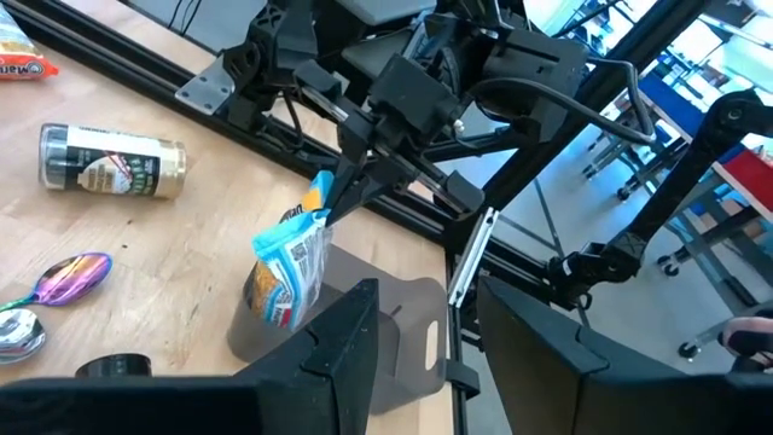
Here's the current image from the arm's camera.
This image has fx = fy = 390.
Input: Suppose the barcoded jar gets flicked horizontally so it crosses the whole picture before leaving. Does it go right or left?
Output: Right.
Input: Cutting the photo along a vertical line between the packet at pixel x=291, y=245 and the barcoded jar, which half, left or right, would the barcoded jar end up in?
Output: Left.
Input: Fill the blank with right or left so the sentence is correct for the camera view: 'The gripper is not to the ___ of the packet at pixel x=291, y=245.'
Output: Left.
